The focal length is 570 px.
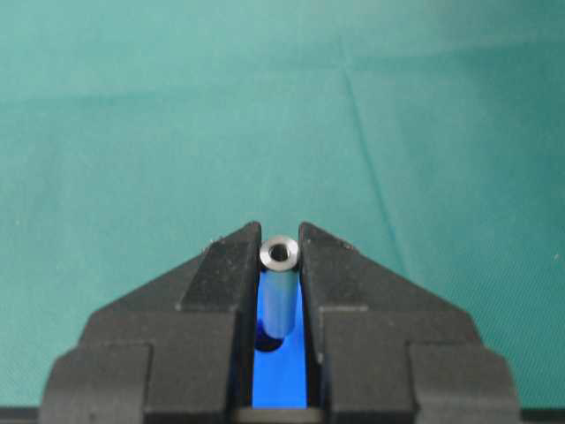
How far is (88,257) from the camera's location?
0.901 ft

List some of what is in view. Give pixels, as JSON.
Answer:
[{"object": "shaft", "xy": [280, 292]}]

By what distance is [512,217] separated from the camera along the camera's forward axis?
0.950 ft

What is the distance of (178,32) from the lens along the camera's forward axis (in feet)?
1.17

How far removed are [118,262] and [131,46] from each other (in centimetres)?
14.7

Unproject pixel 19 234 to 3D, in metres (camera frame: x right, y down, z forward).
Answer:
(-0.127, 0.007, 0.281)

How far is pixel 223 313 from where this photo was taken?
0.10 meters

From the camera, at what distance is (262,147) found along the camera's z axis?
0.31m

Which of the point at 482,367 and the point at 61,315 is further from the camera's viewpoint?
the point at 61,315

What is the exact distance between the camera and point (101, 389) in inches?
3.08

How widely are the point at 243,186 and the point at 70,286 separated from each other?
9.7cm

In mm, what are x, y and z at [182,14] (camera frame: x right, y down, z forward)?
(-61, -130, 363)

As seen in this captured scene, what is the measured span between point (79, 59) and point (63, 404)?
11.95 inches

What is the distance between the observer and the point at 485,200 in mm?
295

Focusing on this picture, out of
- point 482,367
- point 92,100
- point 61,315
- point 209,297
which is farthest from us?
point 92,100

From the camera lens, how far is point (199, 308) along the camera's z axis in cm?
9.6

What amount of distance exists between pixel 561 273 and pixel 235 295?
223 millimetres

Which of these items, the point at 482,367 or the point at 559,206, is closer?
the point at 482,367
